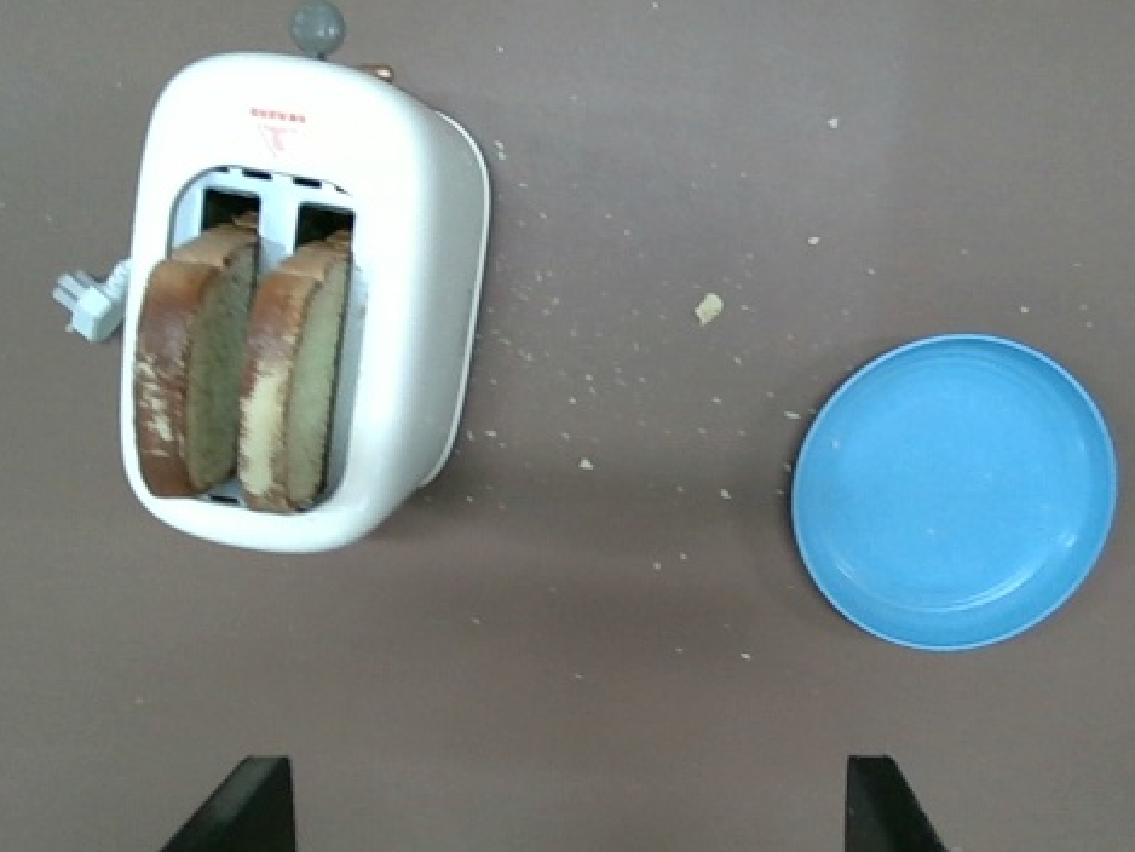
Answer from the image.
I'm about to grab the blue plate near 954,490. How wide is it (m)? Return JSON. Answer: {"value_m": 0.200}
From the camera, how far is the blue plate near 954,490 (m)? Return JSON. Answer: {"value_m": 0.588}
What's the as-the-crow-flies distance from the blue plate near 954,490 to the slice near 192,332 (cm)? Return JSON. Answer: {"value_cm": 44.4}
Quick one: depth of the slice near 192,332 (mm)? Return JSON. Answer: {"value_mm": 348}
